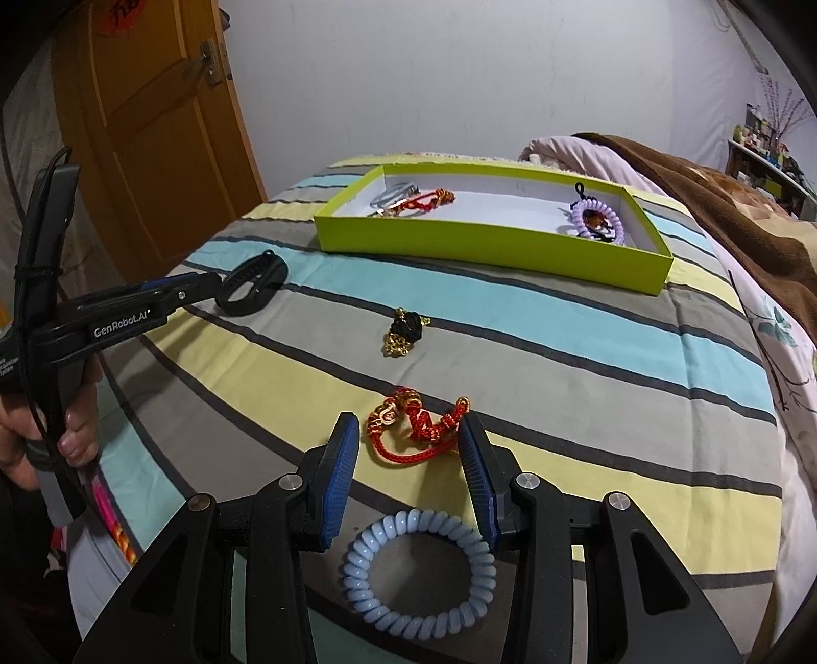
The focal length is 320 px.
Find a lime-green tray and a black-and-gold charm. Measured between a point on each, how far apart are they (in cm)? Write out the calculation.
Lime-green tray: at (631, 268), depth ≈ 17.1 cm
Black-and-gold charm: at (407, 326), depth ≈ 17.1 cm
Offset across the image ≈ 16.0 cm
Depth offset = 17.1 - 17.1 = 0.0 cm
Distance = sqrt(offset across the image^2 + depth offset^2) = sqrt(16.0^2 + 0.0^2) = 16.0 cm
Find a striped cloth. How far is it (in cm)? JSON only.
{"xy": [645, 397], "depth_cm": 12.9}
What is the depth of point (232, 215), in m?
0.969
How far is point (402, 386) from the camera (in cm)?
15.7
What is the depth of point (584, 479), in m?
0.111
